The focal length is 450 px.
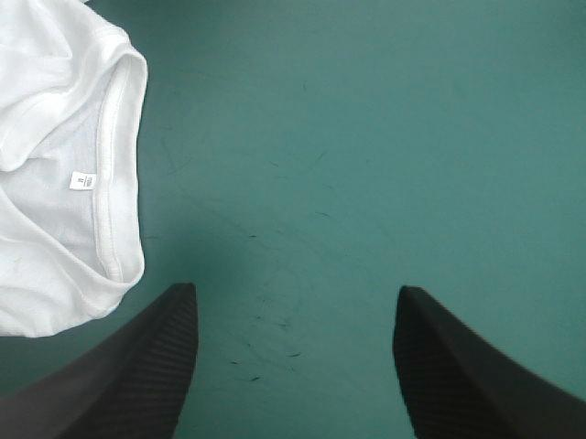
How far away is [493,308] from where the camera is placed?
37.1cm

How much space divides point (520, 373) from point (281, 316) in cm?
26.0

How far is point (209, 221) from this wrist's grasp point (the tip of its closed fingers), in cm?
20.8

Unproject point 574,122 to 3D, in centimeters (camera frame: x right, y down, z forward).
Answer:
(25.0, -6.7, 40.4)

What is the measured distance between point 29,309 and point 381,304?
24.2 centimetres

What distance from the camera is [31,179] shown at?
11.48 inches

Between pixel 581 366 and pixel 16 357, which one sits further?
pixel 581 366

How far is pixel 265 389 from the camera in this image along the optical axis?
1.058 ft

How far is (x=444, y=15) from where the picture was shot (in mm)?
379

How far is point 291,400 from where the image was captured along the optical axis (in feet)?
1.071

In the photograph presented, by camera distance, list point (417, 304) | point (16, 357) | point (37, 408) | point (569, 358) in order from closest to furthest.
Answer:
point (37, 408) → point (417, 304) → point (16, 357) → point (569, 358)

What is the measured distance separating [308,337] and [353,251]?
0.072 m

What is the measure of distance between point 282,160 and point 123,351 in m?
0.260

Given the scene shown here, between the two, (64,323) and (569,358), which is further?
(569,358)

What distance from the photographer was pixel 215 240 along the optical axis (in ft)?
1.054

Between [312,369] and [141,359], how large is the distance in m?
0.270

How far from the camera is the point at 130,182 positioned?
0.306 meters

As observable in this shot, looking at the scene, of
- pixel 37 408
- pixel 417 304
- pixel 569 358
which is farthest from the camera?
pixel 569 358

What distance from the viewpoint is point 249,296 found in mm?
324

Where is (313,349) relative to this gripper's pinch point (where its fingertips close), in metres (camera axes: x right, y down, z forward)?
(0.015, 0.079, 0.211)

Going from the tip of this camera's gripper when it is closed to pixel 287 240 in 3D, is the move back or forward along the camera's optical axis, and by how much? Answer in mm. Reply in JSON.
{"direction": "forward", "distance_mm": 212}

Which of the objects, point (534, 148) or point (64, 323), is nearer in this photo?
point (64, 323)

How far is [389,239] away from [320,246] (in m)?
0.057

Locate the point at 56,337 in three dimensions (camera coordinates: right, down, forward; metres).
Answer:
(-0.151, 0.090, 0.293)

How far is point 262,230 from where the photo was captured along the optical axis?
33.0cm

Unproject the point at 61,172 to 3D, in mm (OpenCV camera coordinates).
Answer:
(-150, -17, 297)

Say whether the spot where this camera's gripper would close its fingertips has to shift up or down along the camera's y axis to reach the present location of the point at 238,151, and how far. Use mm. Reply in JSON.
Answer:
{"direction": "up", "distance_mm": 66}
